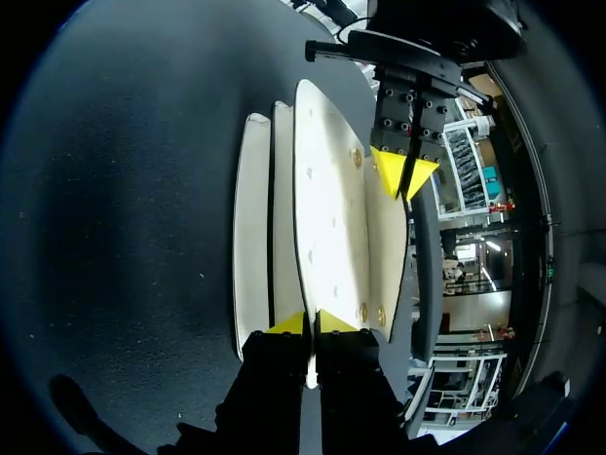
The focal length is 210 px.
Please identify which of the surface at (153, 318) and the bag seen at (328, 197) is nearest the camera.
(a) the bag seen at (328, 197)
(b) the surface at (153, 318)
Answer:
(b) the surface at (153, 318)
What is the depth value of the surface at (330, 208)?
(a) 0.135m
(b) 0.284m
Answer:
(a) 0.135m
Tell me the distance between the camera and the surface at (430, 373).
(a) 0.602m
(b) 1.124m
Answer:
(b) 1.124m
Is the surface at (379, 227) less than 0.094m from the camera?
(a) No
(b) Yes
Answer:
(a) No
